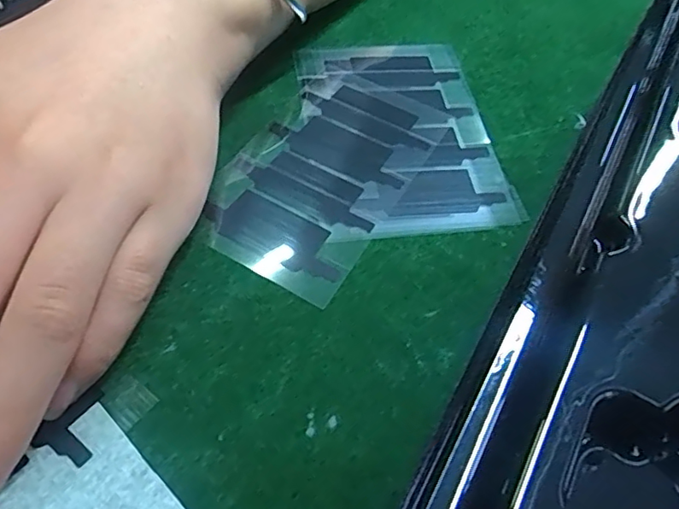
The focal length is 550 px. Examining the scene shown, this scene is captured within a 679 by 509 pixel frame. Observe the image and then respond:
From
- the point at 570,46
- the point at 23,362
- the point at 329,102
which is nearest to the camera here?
the point at 23,362

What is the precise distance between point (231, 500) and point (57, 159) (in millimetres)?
89

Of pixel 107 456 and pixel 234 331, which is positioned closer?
pixel 107 456

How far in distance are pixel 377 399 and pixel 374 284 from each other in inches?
1.34

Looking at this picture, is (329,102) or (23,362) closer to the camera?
(23,362)

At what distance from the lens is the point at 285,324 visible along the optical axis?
0.15 m

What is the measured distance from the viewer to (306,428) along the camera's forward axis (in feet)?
0.45

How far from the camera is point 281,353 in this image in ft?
0.49

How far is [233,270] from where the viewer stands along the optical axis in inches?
6.34

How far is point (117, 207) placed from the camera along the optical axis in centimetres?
13.6

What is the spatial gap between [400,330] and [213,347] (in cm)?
5.1

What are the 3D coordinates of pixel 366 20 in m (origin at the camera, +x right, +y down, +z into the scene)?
(0.012, -0.101, 0.238)

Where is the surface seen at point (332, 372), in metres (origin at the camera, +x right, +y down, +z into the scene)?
(-0.002, 0.031, 0.146)

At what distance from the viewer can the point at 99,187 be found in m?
0.13

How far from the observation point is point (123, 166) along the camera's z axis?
0.454 ft

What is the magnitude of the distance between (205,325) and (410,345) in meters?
0.06

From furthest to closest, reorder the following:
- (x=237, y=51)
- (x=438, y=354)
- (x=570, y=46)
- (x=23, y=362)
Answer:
(x=570, y=46) → (x=237, y=51) → (x=438, y=354) → (x=23, y=362)

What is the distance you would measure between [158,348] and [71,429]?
0.03 m

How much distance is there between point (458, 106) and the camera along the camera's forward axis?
209 mm

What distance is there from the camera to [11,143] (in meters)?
0.12

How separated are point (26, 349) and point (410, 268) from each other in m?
0.10

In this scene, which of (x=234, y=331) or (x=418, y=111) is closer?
(x=234, y=331)

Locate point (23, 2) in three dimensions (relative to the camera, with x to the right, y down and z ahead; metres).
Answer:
(-0.111, -0.089, 0.193)
